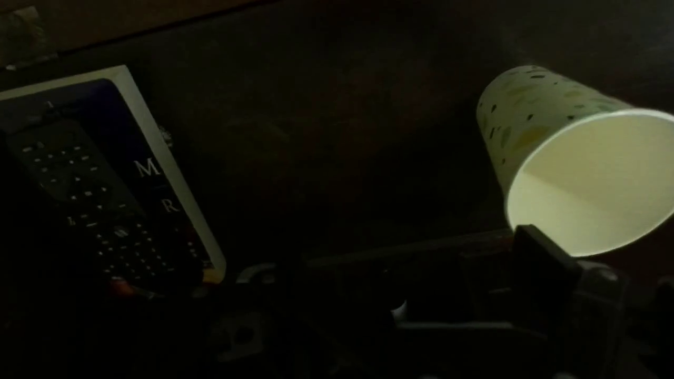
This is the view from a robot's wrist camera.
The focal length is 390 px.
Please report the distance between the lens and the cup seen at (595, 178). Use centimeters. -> 23.9 cm.
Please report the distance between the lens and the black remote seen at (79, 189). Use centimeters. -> 26.6 cm.
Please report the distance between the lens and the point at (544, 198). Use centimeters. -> 25.4 cm.
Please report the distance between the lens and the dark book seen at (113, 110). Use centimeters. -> 26.2 cm.
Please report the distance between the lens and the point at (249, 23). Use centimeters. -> 25.7 cm.
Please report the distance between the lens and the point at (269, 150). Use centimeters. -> 30.9 cm.
